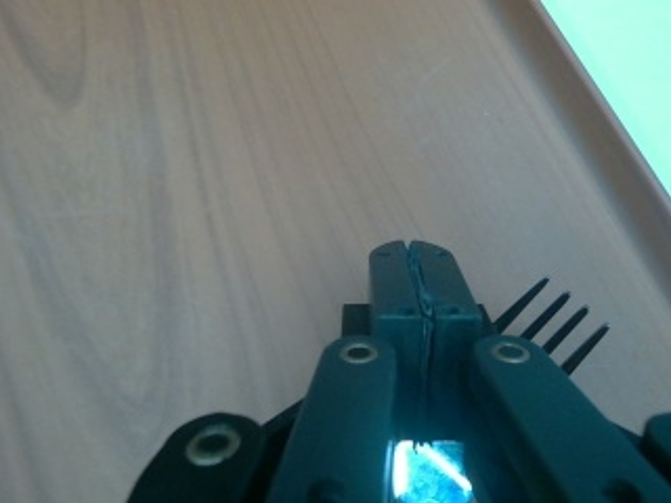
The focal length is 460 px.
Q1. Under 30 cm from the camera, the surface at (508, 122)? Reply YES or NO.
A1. YES.

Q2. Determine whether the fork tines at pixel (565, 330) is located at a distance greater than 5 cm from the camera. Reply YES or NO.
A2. YES.

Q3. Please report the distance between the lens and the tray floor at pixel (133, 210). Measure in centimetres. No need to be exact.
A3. 14

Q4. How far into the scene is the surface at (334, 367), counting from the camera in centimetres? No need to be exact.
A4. 7

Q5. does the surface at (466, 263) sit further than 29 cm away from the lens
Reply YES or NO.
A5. NO.

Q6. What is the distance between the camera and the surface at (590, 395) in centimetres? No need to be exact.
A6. 11

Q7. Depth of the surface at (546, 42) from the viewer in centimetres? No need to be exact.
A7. 14

